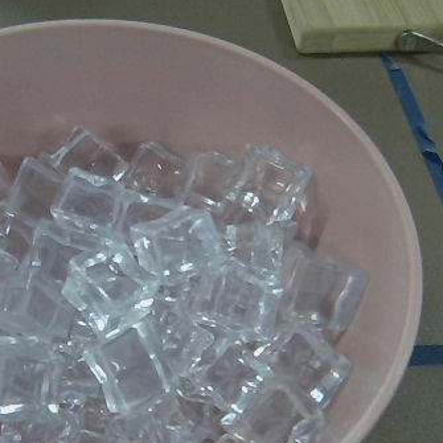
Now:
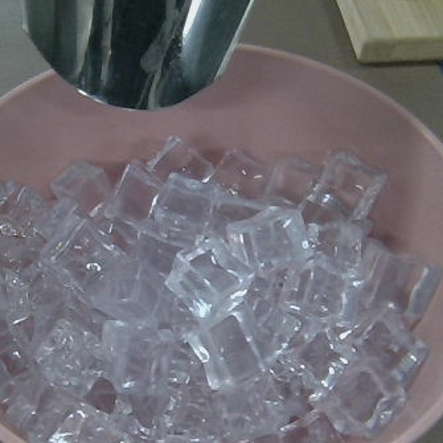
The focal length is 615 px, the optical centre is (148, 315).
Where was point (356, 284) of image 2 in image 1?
[275, 293]
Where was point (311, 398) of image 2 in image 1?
[223, 421]
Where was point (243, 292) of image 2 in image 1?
[149, 302]
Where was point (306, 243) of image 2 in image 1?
[218, 248]
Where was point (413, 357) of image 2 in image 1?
[335, 374]
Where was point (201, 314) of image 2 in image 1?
[100, 327]
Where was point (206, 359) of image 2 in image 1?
[104, 379]
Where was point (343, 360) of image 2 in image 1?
[258, 378]
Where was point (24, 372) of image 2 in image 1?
out of view
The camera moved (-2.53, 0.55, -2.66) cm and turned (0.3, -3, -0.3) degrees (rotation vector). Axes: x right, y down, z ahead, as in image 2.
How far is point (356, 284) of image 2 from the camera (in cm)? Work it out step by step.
In image 1: (275, 293)
Lens distortion: small
With the camera's turn undone = (275, 293) rotated by (-0.3, 3, 0.3) degrees = (309, 297)
Disparity in x = 309 - 356 = -47 px
Pixels from centre = 309 - 148 = 161 px
Depth = (focal length × move right - pixels from centre × move ahead) / disparity = (615 × (-2.53) - 161 × (-2.66)) / (-47) = (-1555.95 - (-428.26)) / (-47) = -1127.69 / (-47) = 24.0 cm
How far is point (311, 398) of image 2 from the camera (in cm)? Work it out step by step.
In image 1: (223, 421)
Lens distortion: small
With the camera's turn undone = (223, 421) rotated by (-0.3, 3, 0.3) degrees = (255, 426)
Disparity in x = 255 - 311 = -56 px
Pixels from centre = 255 - 148 = 107 px
Depth = (focal length × move right - pixels from centre × move ahead) / disparity = (615 × (-2.53) - 107 × (-2.66)) / (-56) = (-1555.95 - (-284.62)) / (-56) = -1271.33 / (-56) = 22.7 cm
